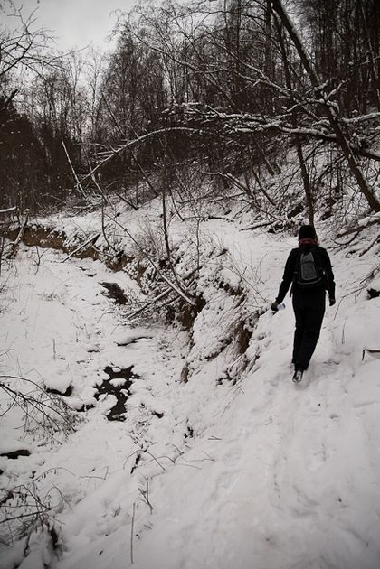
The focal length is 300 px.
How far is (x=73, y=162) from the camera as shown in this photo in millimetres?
22840

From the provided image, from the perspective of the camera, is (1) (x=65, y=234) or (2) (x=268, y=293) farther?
(1) (x=65, y=234)

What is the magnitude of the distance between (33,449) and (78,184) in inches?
187

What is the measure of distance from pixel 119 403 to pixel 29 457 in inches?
70.2

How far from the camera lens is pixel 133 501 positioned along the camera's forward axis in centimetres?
356

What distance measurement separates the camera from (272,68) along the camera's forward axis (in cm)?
607

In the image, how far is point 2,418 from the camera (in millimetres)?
5236

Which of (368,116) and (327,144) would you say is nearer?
(368,116)

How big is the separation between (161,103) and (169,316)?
13317 mm

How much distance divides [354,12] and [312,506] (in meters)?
5.97

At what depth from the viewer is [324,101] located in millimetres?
4143

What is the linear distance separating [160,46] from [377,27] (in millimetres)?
6458

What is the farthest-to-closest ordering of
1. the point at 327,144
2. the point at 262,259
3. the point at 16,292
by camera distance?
the point at 16,292, the point at 262,259, the point at 327,144

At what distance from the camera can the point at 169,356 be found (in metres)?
7.72

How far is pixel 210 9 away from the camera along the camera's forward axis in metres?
4.49

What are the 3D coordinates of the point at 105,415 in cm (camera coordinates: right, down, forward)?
(-161, 250, 572)

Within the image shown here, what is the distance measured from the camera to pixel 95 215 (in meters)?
18.9

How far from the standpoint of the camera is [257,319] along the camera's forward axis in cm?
588

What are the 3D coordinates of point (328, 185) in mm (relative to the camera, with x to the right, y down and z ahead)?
(3036, -2160, 6564)

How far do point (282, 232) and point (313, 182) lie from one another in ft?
12.7

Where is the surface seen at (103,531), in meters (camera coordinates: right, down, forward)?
(-0.95, 2.72, 3.28)

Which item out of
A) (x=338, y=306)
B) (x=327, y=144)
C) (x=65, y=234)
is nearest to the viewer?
(x=338, y=306)

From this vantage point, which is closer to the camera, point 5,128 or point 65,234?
point 5,128
